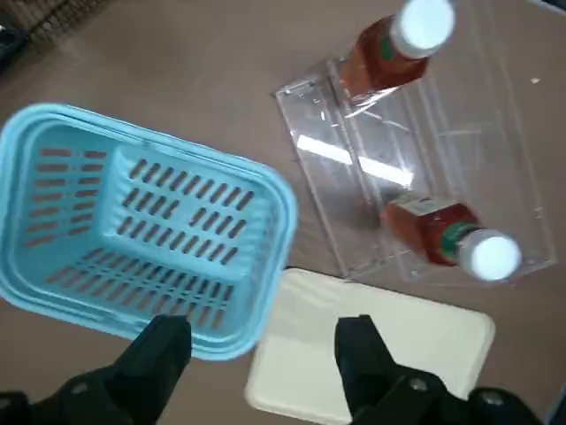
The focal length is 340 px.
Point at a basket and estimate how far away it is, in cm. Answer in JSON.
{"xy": [130, 223], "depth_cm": 54.8}
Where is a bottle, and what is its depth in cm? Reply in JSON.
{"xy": [439, 229], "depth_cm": 33.5}
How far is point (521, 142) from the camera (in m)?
0.527
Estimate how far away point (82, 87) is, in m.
0.515
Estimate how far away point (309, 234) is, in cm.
55.2
